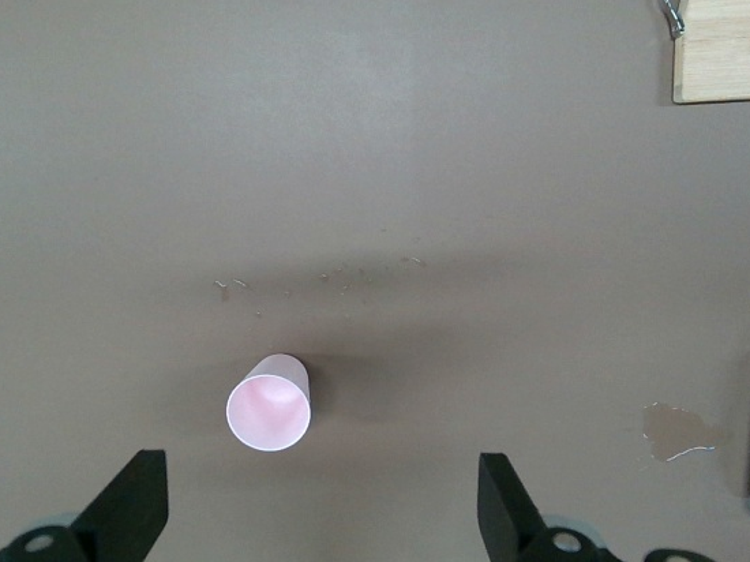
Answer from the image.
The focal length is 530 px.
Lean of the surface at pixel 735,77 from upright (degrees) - 88°
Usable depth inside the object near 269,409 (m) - 0.073m
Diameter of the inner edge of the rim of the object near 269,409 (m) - 0.068m
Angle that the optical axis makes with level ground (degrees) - 77°
